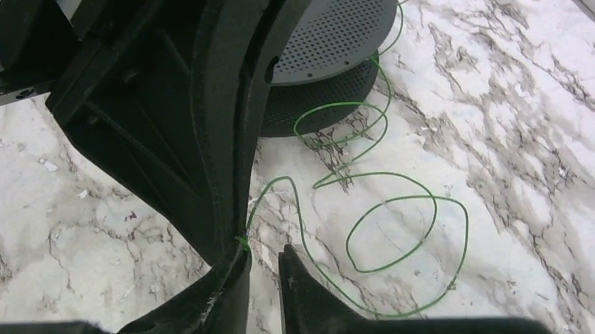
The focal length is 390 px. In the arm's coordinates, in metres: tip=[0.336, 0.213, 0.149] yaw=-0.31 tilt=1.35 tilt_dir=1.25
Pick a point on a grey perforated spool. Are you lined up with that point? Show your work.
Grey perforated spool: at (345, 25)
Where the gripper would land if lowered straight down: (263, 323)
Error right in the image ≈ 0.063 m
Error up in the image ≈ 0.211 m
Image right, in the arm's axes = (cos(yaw), sin(yaw)) = (cos(-0.31), sin(-0.31)) = (0.952, -0.305)
Image up, in the arm's axes = (-sin(yaw), cos(yaw)) = (0.305, 0.952)
Move = error right × image right + error up × image up = 0.063 × (0.952, -0.305) + 0.211 × (0.305, 0.952) = (0.124, 0.182) m
Target = tip + move = (0.336, 0.213) + (0.124, 0.182) = (0.460, 0.395) m
Distance to move = √(0.124² + 0.182²) = 0.220 m
Lined up (within 0.02 m)? 0.220 ≥ 0.02, so no
